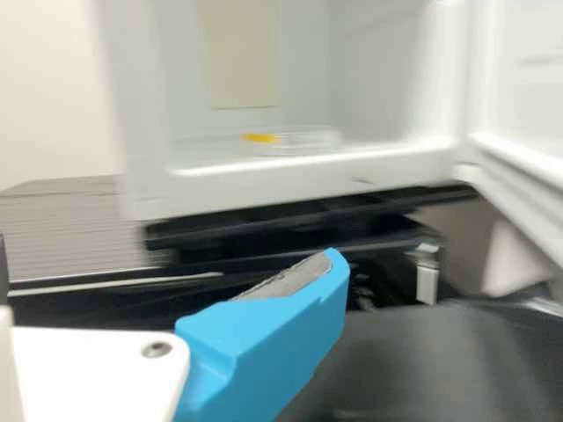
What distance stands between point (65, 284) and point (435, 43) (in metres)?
0.38

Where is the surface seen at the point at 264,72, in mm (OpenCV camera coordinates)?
(-24, -193, 556)

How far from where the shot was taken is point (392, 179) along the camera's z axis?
0.35m

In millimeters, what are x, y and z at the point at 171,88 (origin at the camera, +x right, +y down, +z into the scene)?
(-148, -166, 540)

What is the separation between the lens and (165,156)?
294mm

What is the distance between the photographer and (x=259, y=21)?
0.54 meters

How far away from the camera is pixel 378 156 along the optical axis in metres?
0.34

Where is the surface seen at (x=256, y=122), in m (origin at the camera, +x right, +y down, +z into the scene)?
(-0.036, -0.127, 0.574)

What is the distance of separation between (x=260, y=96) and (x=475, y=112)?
30.3cm

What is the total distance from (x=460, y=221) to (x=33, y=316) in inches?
15.44

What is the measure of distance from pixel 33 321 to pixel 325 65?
468mm

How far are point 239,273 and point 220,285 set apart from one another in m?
0.02

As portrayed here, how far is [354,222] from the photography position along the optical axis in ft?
1.11

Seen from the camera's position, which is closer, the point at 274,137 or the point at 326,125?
the point at 274,137

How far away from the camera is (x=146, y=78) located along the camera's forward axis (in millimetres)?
275

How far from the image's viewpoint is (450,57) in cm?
35.0

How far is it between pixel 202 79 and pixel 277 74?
104 millimetres

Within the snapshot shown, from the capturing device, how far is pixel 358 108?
51.3 centimetres

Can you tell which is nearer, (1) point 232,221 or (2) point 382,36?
(1) point 232,221

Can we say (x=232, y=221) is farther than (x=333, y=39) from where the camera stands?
No

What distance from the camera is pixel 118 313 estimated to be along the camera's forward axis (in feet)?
1.05
